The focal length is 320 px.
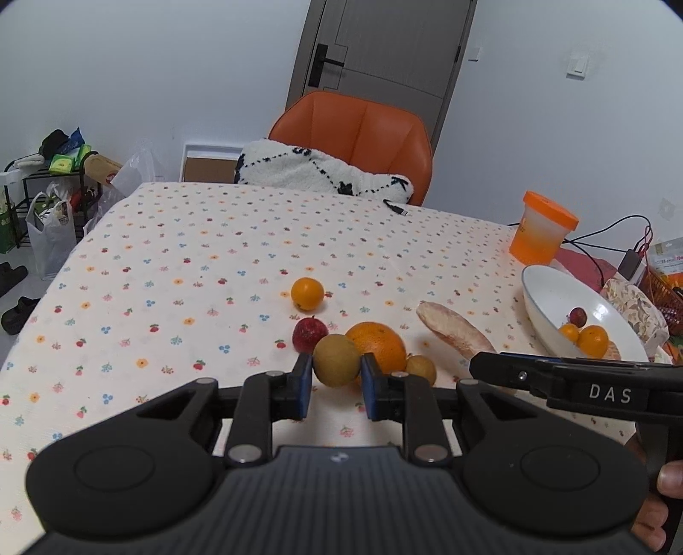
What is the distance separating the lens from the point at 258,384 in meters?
0.10

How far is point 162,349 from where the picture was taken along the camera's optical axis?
0.18m

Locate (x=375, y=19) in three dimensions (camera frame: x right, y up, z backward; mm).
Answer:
(189, 1366, -1200)

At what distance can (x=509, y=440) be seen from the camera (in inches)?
2.28

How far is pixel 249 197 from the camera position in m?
0.41

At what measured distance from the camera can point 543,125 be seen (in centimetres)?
96.5

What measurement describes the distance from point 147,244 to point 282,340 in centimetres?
17.6

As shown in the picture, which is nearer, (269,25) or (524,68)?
(524,68)

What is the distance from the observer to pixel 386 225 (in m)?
0.43

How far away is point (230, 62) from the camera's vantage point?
1.21 m

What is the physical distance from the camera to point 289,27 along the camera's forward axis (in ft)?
3.81

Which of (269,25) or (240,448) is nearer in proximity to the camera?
(240,448)

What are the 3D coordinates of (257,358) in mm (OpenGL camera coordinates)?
(-53, -47, -198)

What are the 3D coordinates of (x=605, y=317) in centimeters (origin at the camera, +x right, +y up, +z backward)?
(36.3, -4.3, -31.9)

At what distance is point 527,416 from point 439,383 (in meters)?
0.15

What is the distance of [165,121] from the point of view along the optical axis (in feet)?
4.23

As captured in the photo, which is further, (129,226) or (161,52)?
(161,52)

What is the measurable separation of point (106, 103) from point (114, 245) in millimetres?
1580

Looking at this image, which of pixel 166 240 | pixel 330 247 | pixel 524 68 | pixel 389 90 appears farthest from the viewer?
pixel 389 90

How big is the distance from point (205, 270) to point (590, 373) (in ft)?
0.91

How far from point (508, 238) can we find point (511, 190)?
838 mm

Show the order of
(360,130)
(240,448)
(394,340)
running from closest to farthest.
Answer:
(240,448) < (394,340) < (360,130)

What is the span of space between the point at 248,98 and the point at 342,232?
1382 mm
